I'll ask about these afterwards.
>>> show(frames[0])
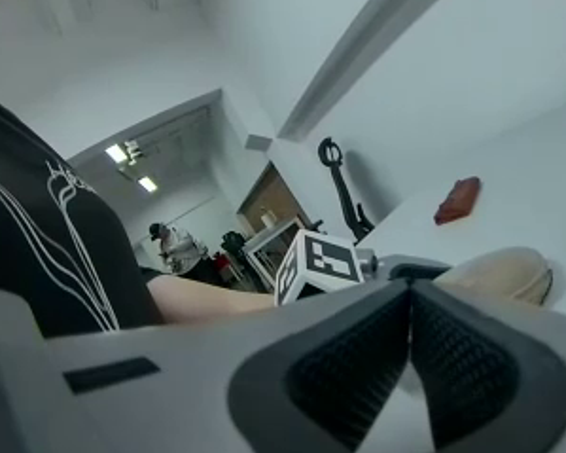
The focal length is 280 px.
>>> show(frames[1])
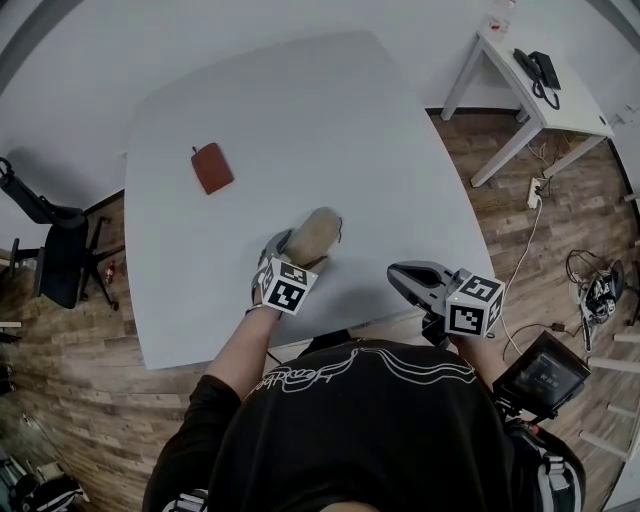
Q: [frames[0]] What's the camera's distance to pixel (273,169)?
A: About 298 cm.
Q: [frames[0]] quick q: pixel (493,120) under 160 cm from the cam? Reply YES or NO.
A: YES.
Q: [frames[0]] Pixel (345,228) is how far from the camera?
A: About 214 cm.
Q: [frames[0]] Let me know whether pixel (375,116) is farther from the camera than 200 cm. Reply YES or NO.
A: NO.
